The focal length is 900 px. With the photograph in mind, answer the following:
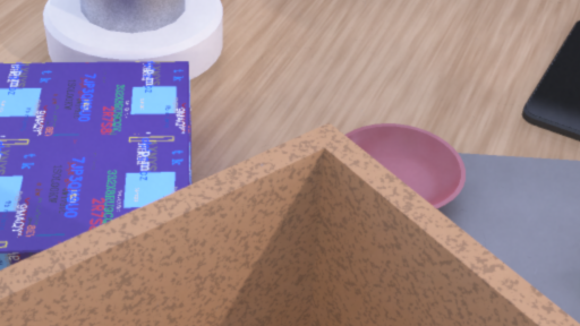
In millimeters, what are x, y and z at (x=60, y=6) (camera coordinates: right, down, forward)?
(-163, -112, 647)

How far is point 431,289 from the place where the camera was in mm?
302

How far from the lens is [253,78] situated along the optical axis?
650mm

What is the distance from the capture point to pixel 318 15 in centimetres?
72.1

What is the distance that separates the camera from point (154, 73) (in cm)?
55.7

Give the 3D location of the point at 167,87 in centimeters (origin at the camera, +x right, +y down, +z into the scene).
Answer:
(-7.4, -4.6, 54.6)

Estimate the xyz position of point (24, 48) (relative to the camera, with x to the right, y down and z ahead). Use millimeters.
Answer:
(-195, -84, 667)

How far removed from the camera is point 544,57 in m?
0.689

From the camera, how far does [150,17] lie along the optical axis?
2.036ft

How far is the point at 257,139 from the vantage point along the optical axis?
59.6cm

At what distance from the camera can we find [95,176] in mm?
482

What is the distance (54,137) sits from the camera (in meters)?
0.505
